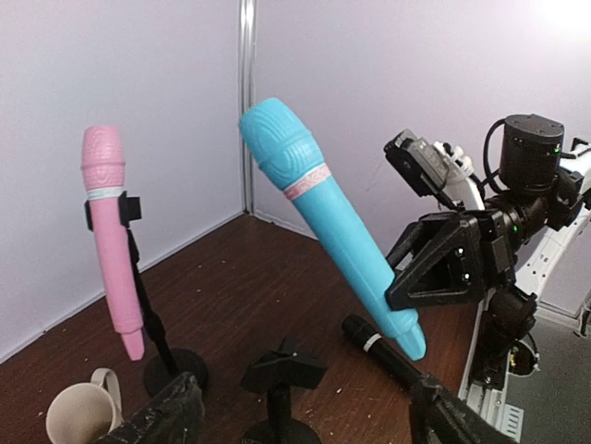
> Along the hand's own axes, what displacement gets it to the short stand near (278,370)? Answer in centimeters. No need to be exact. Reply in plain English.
In the end effector's own frame, reaching the short stand near (278,370) takes a move of 2 cm to the left, 10 cm down and 10 cm forward.
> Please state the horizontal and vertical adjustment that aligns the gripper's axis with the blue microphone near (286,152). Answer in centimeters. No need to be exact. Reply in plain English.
To center the blue microphone near (286,152) on the tool axis, the gripper moves 1 cm to the left and 5 cm up.
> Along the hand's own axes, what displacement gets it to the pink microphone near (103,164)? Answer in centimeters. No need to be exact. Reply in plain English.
The gripper should go 18 cm to the left, 4 cm up and 17 cm forward.
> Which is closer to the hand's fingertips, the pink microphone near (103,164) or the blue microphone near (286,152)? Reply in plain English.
the blue microphone
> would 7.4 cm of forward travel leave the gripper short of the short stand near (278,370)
yes
